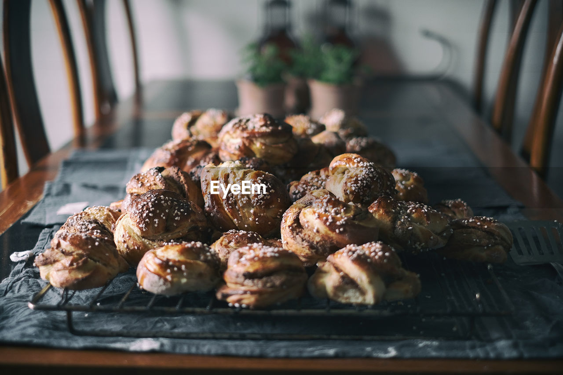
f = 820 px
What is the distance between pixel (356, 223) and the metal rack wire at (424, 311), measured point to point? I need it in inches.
4.5 in
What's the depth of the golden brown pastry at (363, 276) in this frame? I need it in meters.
0.739 m
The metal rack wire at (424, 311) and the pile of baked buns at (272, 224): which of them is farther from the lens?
The pile of baked buns
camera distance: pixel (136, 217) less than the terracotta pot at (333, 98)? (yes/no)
Yes
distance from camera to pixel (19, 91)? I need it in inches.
49.8 in
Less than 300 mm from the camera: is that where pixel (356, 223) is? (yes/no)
No
